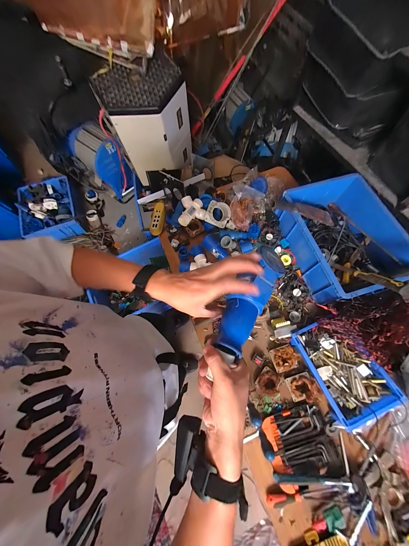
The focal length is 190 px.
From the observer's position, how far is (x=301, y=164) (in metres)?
1.700

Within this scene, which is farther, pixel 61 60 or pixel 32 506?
pixel 61 60

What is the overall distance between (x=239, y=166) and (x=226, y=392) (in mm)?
1513

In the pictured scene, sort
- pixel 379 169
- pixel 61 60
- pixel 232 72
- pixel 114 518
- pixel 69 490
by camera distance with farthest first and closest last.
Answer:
pixel 232 72 → pixel 61 60 → pixel 379 169 → pixel 114 518 → pixel 69 490

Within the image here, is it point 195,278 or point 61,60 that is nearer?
point 195,278

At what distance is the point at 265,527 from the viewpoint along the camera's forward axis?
113.3 centimetres

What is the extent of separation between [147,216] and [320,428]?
4.539 feet

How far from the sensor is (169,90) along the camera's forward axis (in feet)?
3.376

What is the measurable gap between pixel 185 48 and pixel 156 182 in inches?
32.14

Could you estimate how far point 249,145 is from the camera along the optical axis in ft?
5.391

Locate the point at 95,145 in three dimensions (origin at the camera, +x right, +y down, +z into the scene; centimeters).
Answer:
(-79.8, -93.6, 142.5)

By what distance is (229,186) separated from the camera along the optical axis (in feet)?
3.419

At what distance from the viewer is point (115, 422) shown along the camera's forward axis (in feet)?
0.895

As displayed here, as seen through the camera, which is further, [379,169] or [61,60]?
[61,60]

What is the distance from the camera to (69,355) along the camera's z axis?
0.256m

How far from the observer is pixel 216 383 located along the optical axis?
0.821 feet

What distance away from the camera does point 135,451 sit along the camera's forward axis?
1.000ft

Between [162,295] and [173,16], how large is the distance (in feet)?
5.659

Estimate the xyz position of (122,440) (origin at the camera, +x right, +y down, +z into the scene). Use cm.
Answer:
(-11.5, 23.7, 27.5)

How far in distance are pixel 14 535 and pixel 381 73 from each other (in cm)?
123.2

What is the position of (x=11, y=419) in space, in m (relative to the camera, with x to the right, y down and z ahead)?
(-0.171, 0.130, 0.172)

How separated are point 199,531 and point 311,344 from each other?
582 millimetres

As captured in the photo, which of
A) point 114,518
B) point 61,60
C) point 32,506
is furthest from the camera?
point 61,60
